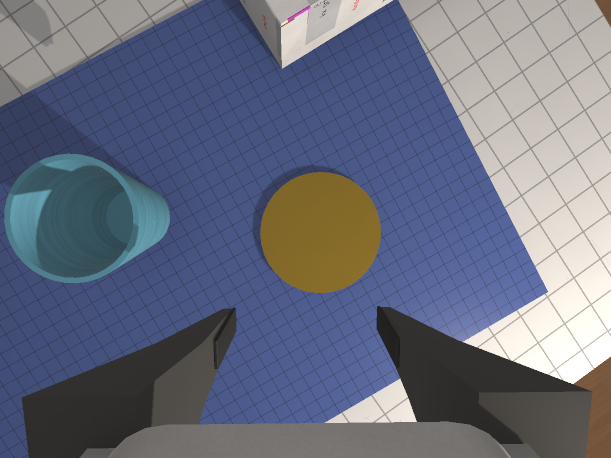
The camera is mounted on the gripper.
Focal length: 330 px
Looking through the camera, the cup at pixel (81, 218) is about 23 cm away.
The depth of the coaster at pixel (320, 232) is 26 cm.
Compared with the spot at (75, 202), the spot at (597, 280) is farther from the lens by 7 cm.
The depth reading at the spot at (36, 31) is 25 cm.
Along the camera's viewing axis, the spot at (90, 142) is 25 cm out.
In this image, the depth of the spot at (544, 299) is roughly 28 cm.
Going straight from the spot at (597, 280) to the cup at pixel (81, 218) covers 41 cm.
